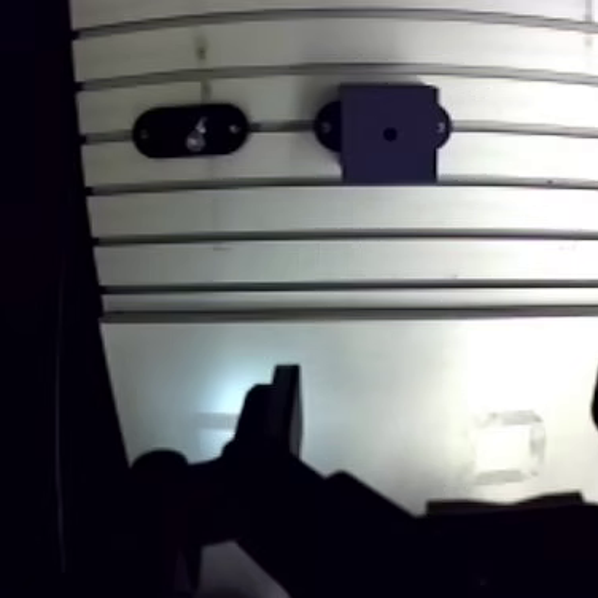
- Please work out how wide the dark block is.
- 7.4 centimeters.
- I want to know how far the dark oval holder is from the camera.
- 50.0 centimeters.
